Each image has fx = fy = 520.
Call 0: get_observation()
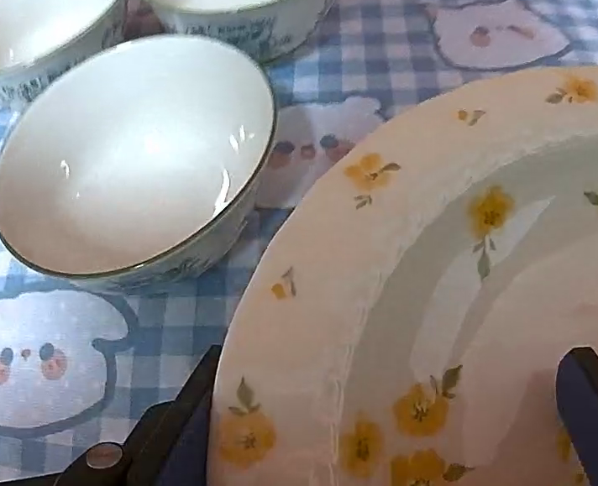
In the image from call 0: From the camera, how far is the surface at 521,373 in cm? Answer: Around 11.6 cm.
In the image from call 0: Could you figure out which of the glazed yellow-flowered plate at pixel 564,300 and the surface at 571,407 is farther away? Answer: The glazed yellow-flowered plate at pixel 564,300.
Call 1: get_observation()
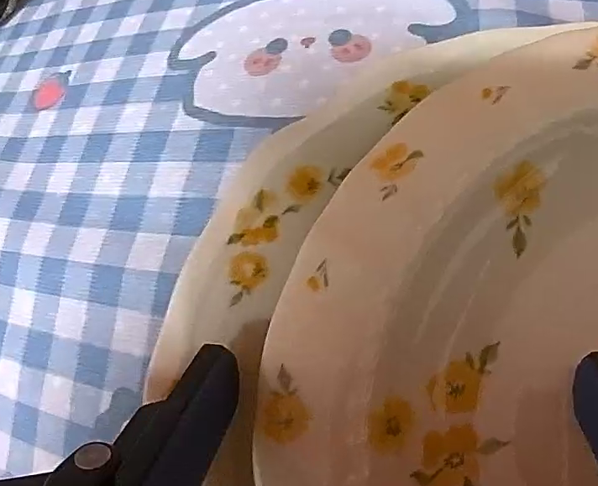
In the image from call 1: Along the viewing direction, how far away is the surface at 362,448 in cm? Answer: Around 9.7 cm.
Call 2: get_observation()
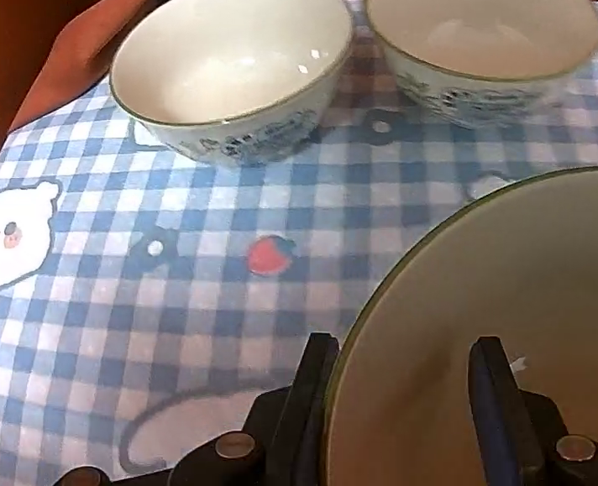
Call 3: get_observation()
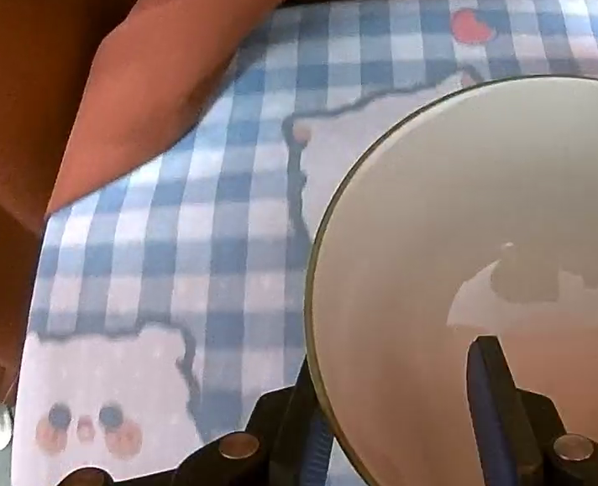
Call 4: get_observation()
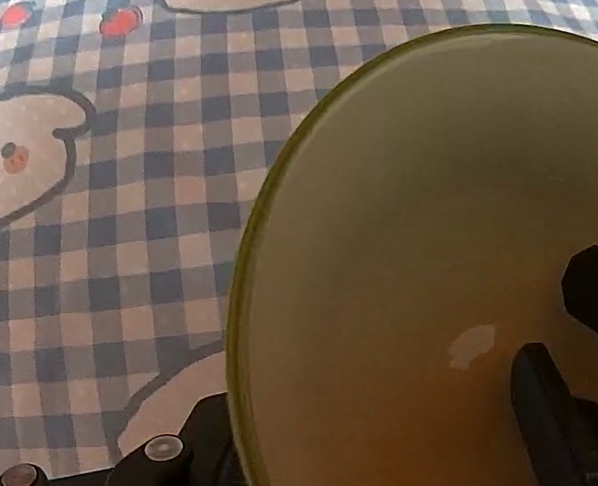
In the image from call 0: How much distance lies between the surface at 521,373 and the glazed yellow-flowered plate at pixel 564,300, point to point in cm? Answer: Around 2.3 cm.
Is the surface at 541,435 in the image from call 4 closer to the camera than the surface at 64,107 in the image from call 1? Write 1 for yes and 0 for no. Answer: 1
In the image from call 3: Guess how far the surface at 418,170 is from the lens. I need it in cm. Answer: Around 12.9 cm.
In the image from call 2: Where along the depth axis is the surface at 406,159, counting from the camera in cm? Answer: Around 27.6 cm.
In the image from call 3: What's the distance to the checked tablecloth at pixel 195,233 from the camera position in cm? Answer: Around 20.8 cm.
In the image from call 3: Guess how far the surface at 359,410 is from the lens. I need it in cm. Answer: Around 10.2 cm.
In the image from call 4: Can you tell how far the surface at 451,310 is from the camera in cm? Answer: Around 11.5 cm.
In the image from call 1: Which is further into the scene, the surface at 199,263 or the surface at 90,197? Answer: The surface at 90,197.
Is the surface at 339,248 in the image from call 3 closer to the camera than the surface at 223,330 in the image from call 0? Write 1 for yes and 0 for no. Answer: 1
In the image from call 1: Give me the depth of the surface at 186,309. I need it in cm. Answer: Around 12.6 cm.
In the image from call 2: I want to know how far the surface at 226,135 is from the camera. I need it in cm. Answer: Around 22.1 cm.
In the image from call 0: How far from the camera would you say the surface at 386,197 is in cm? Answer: Around 11.3 cm.
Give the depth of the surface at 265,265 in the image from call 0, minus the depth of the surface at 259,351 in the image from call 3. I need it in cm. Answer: -7.3 cm.
